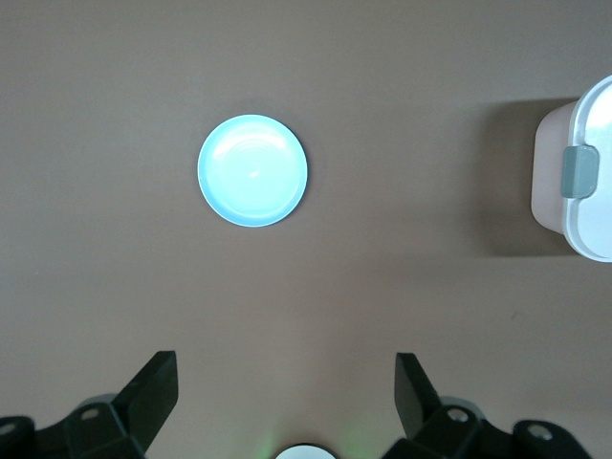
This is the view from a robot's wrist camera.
- nearest pick (the spot at pixel (547, 106), the spot at pixel (76, 314)): spot at pixel (547, 106)
- the light blue plate located at (252, 170) depth value (centimetres): 62.7
- the light blue plate located at (252, 170) → the spot at pixel (461, 27) length (centimetres): 40.0
